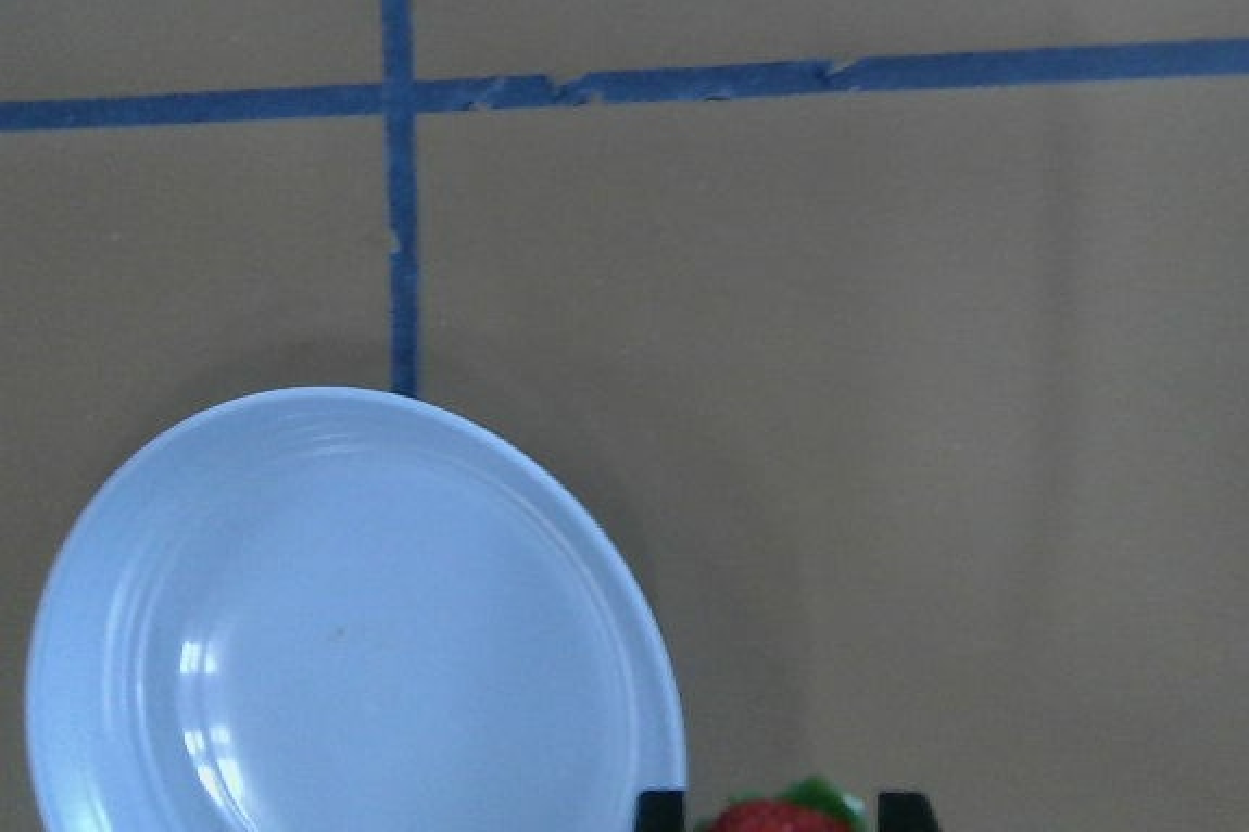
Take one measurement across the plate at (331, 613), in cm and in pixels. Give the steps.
True size ≈ 18.7 cm
Edge pixels: (40, 610), (650, 610)
Apparent size = 650 − 40 = 610 px
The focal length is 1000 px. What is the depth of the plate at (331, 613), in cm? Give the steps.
Distance from the camera = focal length × true size / apparent size = 1000 × 18.7 / 610 = 30.7 cm
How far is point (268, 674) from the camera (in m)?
0.314
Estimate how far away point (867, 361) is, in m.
0.288
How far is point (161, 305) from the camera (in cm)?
32.1
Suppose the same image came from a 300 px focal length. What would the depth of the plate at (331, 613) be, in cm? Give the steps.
Distance from the camera = focal length × true size / apparent size = 300 × 18.7 / 610 = 9.2 cm
